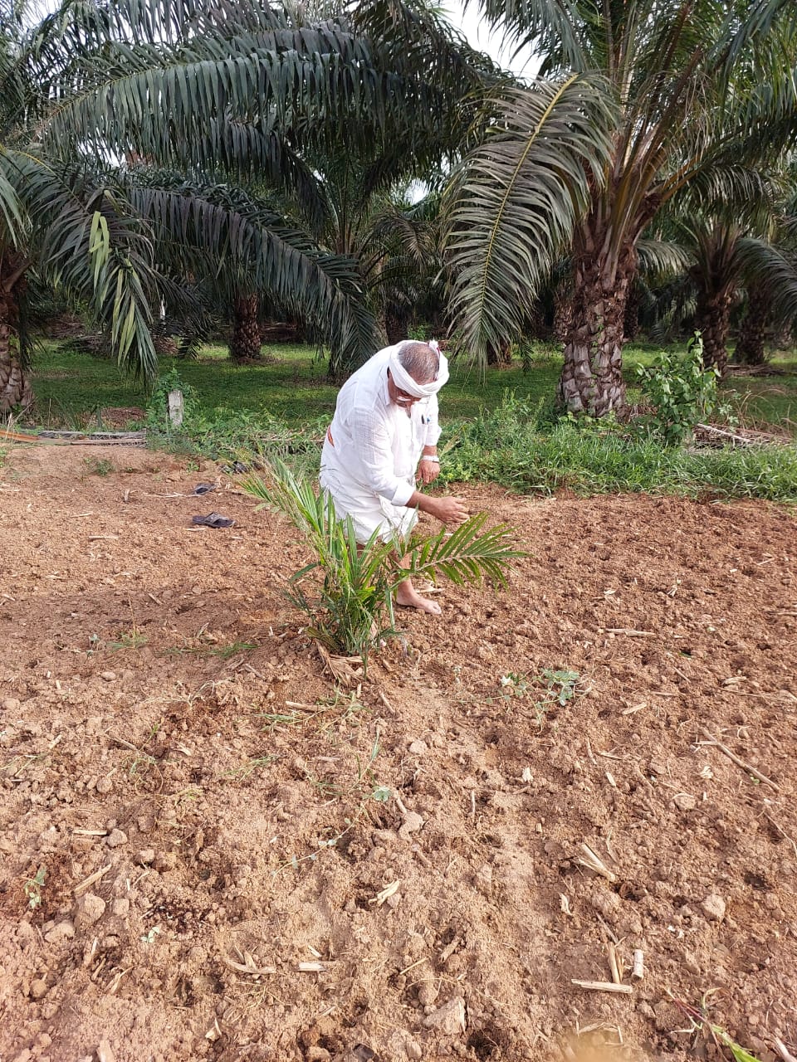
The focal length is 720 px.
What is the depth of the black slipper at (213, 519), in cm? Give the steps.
Opposite edges: (192, 517), (234, 523)
Physical size across the view ≈ 27.0 cm
Apparent size = sqrt((234 - 192)^2 + (523 - 517)^2) = 42 px
Depth = focal length * physical size / apparent size = 720 * 27.0 / 42 = 462.9 cm
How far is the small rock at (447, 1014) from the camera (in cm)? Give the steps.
Opposite edges: (423, 1022), (466, 1022)
Physical size across the view ≈ 9.4 cm
Apparent size = 466 - 423 = 43 px
Depth = focal length * physical size / apparent size = 720 * 9.4 / 43 = 157.4 cm
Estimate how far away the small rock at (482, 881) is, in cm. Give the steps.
Opposite edges: (484, 864), (487, 896)
Physical size across the view ≈ 8.6 cm
Apparent size = sqrt((487 - 484)^2 + (896 - 864)^2) = 32 px
Depth = focal length * physical size / apparent size = 720 * 8.6 / 32 = 193.5 cm
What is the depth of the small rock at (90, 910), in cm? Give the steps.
Opposite edges: (85, 892), (85, 928)
Physical size across the view ≈ 9.0 cm
Apparent size = 928 - 892 = 36 px
Depth = focal length * physical size / apparent size = 720 * 9.0 / 36 = 180.0 cm
